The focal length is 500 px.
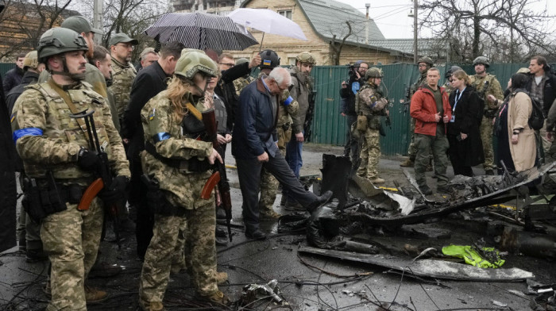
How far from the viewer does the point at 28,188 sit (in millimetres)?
3576

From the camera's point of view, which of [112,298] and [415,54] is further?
[415,54]

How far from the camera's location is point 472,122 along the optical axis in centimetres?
884

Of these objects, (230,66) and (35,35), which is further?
(35,35)

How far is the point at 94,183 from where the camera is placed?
3.64 meters

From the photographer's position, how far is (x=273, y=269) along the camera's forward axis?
5.16 m

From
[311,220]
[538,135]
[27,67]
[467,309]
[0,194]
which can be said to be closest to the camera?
[0,194]

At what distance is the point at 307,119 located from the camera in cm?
863

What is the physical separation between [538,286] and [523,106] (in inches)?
173

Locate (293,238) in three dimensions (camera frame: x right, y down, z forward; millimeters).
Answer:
(189, 1015, 6133)

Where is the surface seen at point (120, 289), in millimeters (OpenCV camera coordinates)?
(-1443, 1225, 4590)

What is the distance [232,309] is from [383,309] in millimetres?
1263

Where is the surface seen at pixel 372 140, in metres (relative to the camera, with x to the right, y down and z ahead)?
(1.76, -0.29, 9.37)

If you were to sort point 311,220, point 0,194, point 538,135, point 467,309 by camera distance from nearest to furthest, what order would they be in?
1. point 0,194
2. point 467,309
3. point 311,220
4. point 538,135

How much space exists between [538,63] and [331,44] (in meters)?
22.6

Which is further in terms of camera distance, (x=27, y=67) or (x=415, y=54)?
(x=415, y=54)

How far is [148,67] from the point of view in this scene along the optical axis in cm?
511

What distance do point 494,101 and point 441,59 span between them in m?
9.13

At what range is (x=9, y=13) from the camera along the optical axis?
23.5 meters

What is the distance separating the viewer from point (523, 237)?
542 centimetres

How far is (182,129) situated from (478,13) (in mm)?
13624

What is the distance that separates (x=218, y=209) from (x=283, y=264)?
5.28ft

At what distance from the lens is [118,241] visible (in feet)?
13.3
